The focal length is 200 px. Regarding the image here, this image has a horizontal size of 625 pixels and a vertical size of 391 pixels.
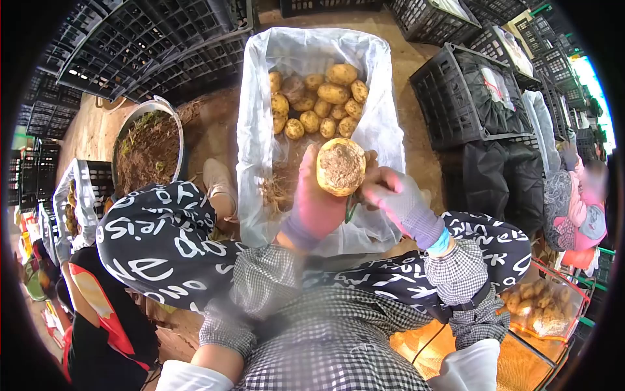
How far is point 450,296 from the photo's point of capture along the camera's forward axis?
0.231 m

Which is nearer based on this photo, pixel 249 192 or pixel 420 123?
pixel 249 192

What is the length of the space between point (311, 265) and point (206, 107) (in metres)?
0.693

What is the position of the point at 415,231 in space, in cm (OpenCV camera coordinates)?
(13.3, 4.2, 24.3)

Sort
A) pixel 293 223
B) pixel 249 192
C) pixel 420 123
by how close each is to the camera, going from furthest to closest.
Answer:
pixel 420 123 > pixel 249 192 > pixel 293 223

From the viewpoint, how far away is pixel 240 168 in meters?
0.375

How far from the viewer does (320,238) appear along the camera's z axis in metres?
0.289

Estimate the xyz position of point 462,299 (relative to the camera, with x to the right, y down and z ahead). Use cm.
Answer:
(21.9, 14.9, 21.5)

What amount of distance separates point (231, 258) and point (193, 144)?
57.0 cm

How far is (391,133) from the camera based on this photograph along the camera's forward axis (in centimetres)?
39.5

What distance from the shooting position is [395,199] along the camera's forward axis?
0.259 meters

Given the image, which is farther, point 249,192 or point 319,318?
point 249,192

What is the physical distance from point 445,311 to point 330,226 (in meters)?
0.260

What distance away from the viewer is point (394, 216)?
0.255 metres

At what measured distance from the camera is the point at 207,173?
1.960ft

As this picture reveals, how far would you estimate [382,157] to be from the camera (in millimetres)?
424

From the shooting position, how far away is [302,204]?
0.267 m

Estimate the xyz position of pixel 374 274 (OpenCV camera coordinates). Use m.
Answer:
(0.115, 0.148, 0.368)

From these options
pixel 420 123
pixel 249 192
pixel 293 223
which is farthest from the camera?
pixel 420 123

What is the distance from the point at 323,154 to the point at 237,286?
228 mm

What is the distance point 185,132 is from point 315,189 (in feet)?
2.272

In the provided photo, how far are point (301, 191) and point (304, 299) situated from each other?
0.199m
